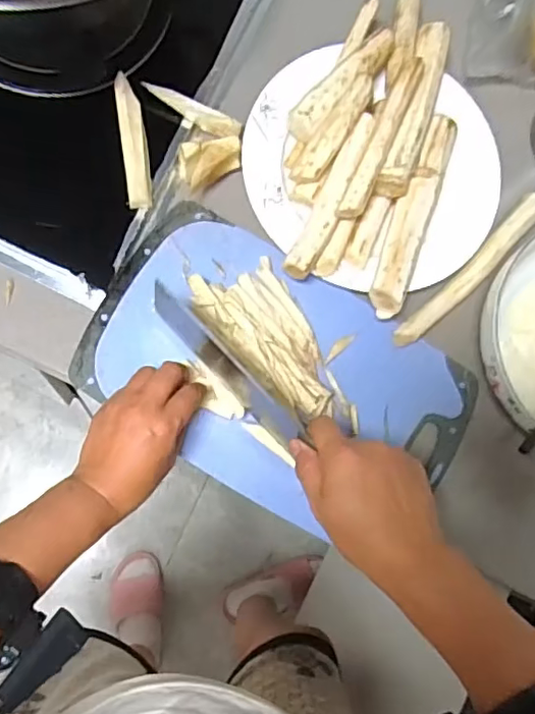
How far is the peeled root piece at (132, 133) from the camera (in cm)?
53.2
